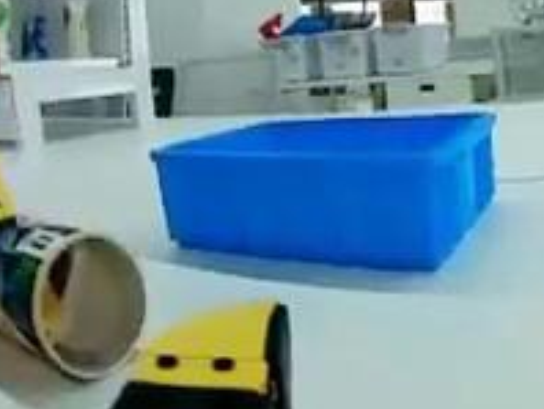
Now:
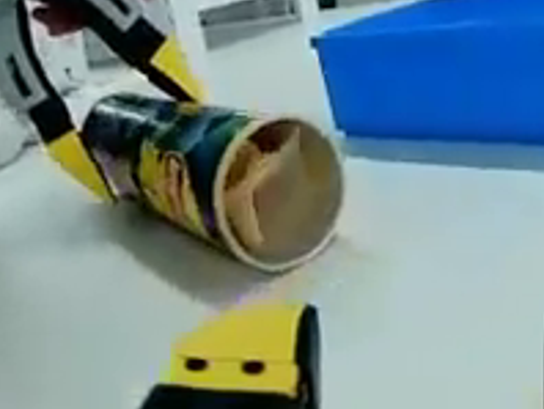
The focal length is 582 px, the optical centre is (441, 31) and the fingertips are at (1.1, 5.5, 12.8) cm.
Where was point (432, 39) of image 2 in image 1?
[258, 164]
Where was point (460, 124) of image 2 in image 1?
[281, 244]
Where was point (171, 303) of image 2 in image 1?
out of view
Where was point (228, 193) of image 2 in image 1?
[46, 296]
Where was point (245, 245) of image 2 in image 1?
[58, 349]
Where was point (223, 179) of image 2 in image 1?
[44, 281]
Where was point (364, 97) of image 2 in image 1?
[196, 209]
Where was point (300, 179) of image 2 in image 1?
[107, 294]
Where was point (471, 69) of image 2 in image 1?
[294, 195]
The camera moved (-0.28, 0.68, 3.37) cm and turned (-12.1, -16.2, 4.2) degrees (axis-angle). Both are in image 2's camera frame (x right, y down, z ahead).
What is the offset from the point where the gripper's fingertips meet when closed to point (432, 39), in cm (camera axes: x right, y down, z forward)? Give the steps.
In image 1: (258, 164)
Lens distortion: too large to triangulate
Depth ≈ 34.4 cm
Right of the camera = (x - centre x) × depth / focal length = (432 - 441) × 34.4 / 582 = -0.5 cm
Down from the camera = (y - centre y) × depth / focal length = (39 - 31) × 34.4 / 582 = 0.5 cm
Offset = (right, down, depth) - fingertips = (-0.5, 0.5, 34.4) - (1.1, 5.5, 12.8) = (-1.6, -5.0, 21.6) cm
If I closed now, would that point be between the fingertips? no
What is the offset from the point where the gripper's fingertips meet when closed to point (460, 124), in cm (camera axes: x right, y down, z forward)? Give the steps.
In image 1: (281, 244)
Lens distortion: too large to triangulate
Depth ≈ 35.3 cm
Right of the camera ≈ 1.2 cm
Down from the camera ≈ 5.8 cm
Offset = (right, down, depth) - fingertips = (1.2, 5.8, 35.3) - (1.1, 5.5, 12.8) = (0.1, 0.3, 22.5) cm
If I closed now, would that point be between the fingertips? no
